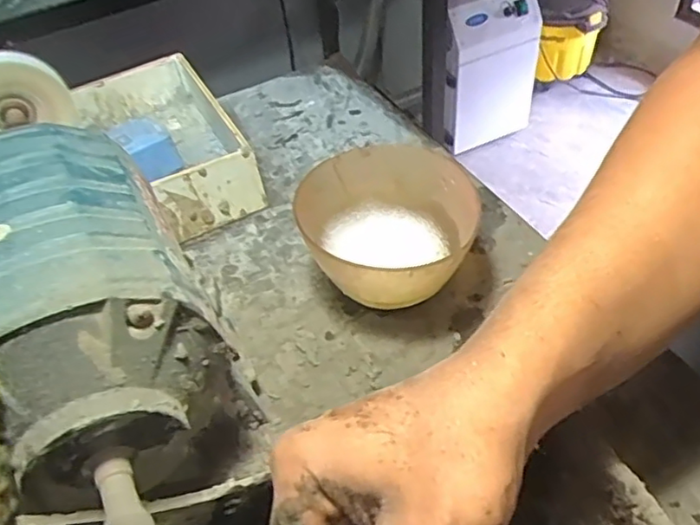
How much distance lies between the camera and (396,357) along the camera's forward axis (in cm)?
43.7

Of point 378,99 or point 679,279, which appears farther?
point 378,99

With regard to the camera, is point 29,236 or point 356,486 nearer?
point 356,486

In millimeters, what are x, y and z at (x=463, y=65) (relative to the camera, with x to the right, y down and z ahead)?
(271, -469, 1475)

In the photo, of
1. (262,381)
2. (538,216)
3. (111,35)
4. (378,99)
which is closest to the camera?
(262,381)

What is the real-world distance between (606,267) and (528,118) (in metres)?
1.562

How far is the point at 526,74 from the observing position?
1.612m

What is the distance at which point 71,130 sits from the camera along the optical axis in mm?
337

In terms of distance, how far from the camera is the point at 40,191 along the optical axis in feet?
0.965

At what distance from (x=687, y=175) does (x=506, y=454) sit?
0.507ft

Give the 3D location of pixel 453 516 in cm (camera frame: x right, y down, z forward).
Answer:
(3.6, 8.8, 21.5)

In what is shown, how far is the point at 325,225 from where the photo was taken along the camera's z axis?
1.518 ft

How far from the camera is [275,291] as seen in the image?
0.487m

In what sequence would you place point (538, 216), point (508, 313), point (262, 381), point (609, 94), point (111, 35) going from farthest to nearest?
point (609, 94) → point (538, 216) → point (111, 35) → point (262, 381) → point (508, 313)

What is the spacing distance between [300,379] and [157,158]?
262 mm

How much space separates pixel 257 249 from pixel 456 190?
17.8 centimetres

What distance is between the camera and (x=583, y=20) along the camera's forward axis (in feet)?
5.421

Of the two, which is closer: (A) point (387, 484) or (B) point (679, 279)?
(A) point (387, 484)

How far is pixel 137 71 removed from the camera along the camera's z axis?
1.962 feet

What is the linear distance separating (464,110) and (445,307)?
1.199 metres

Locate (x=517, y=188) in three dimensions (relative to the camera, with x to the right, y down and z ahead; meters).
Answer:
(0.436, -0.193, 1.614)

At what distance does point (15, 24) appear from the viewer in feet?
2.838

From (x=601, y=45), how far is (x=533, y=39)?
0.415m
